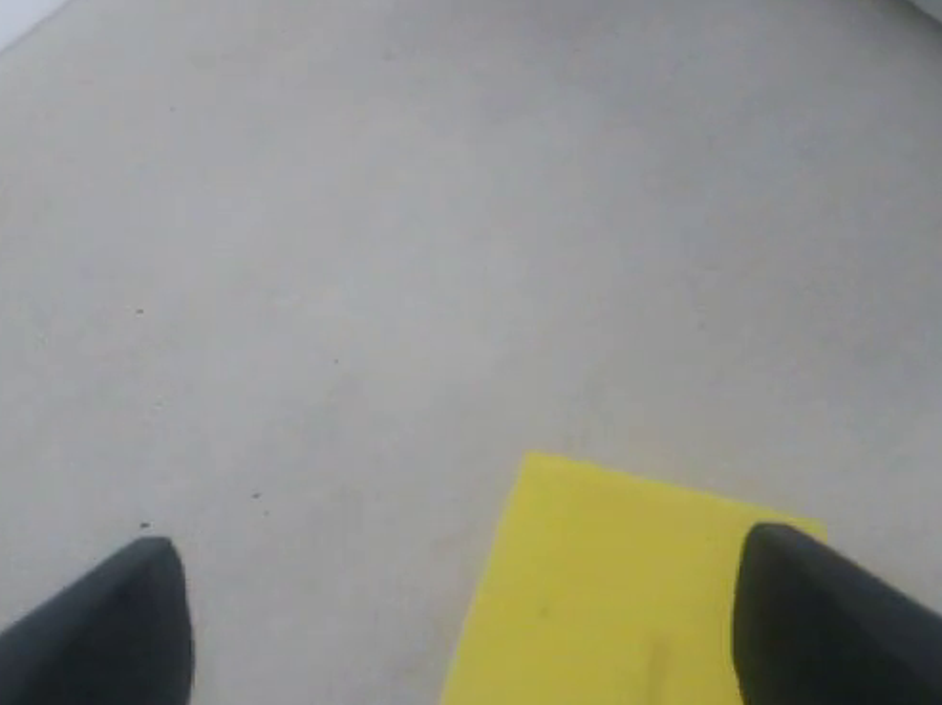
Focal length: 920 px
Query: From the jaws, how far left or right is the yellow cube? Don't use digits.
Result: Right three centimetres.
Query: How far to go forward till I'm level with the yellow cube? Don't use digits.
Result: Four centimetres.
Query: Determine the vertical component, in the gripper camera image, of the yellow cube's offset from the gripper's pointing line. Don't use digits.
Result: Down four centimetres.
